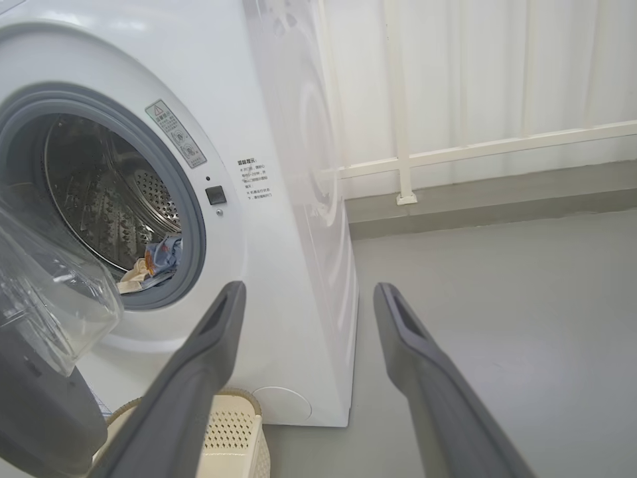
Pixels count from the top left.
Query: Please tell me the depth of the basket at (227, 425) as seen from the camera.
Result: 21.8 inches
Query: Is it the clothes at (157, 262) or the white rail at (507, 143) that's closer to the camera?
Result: The clothes
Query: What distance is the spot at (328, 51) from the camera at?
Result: 48.0 inches
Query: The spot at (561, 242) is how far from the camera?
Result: 39.6 inches
